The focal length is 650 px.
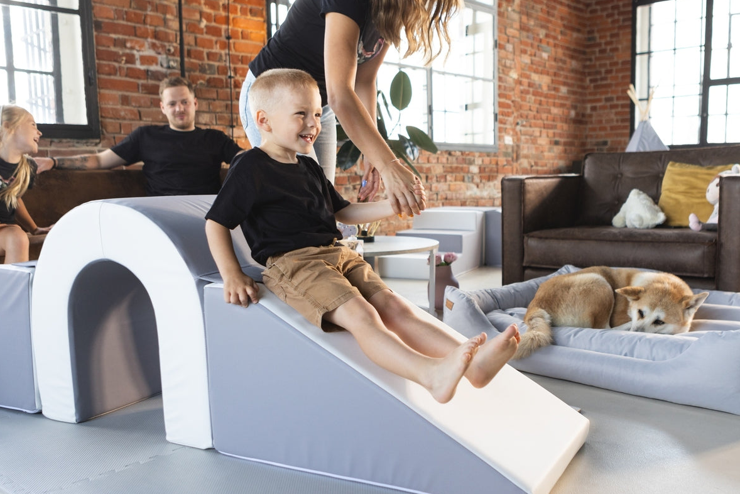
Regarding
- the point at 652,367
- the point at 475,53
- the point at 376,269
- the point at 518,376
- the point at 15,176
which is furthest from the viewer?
the point at 475,53

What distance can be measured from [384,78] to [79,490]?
4.68 m

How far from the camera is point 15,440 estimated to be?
186 centimetres

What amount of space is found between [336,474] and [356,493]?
3.6 inches

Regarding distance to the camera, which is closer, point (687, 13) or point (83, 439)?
point (83, 439)

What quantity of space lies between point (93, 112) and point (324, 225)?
280 cm

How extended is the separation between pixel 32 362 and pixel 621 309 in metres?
2.10

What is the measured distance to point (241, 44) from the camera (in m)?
4.55

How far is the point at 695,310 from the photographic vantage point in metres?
2.45

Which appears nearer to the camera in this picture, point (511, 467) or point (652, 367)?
point (511, 467)

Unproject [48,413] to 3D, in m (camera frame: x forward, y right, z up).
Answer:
(2.03, -1.00, -0.52)

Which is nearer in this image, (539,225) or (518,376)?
(518,376)

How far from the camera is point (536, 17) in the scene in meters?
7.30

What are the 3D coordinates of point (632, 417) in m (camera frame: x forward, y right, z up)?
(1.99, 0.80, -0.52)

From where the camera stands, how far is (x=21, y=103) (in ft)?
12.3

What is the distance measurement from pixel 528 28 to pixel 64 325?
21.3 feet

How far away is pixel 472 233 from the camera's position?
17.0ft

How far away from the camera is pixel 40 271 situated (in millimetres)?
1948

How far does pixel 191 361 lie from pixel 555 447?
0.96 metres

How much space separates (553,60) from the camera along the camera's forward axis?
25.2 ft

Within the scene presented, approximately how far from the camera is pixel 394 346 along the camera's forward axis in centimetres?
145

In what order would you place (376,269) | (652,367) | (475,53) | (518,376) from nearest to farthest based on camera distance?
(518,376) → (652,367) → (376,269) → (475,53)

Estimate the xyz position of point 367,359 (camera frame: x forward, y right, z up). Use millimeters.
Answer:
(1525, -5, -261)
